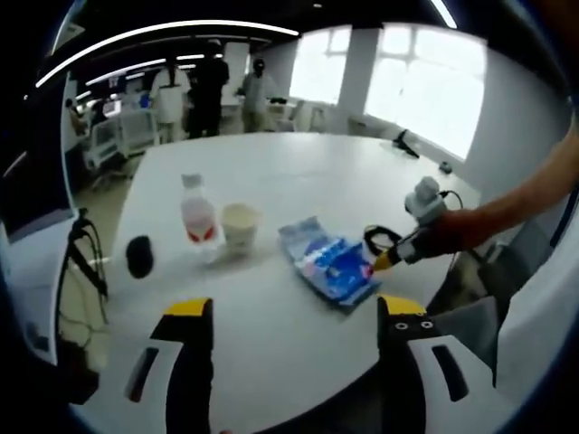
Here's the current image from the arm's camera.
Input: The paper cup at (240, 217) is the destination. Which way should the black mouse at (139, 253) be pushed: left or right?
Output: Right.
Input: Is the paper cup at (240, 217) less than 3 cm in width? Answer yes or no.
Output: No.
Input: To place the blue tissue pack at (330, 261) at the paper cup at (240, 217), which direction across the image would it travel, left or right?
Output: Left.
